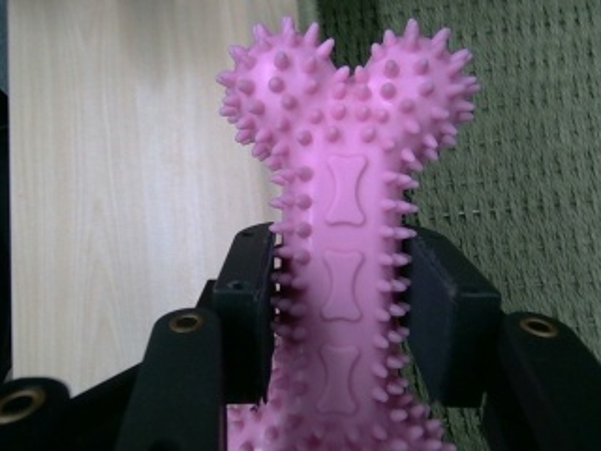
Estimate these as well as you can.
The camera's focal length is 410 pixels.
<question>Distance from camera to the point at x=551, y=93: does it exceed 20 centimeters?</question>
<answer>Yes</answer>
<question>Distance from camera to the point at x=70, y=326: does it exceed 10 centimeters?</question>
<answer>Yes</answer>
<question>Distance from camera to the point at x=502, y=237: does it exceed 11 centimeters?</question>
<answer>Yes</answer>
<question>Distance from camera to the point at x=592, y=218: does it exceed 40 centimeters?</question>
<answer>No</answer>
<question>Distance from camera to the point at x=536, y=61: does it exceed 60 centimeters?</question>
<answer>No</answer>
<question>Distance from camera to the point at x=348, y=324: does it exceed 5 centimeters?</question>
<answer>Yes</answer>
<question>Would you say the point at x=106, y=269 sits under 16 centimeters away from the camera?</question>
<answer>No</answer>
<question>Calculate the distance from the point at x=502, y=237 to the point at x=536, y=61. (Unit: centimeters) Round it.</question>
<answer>13 centimeters</answer>
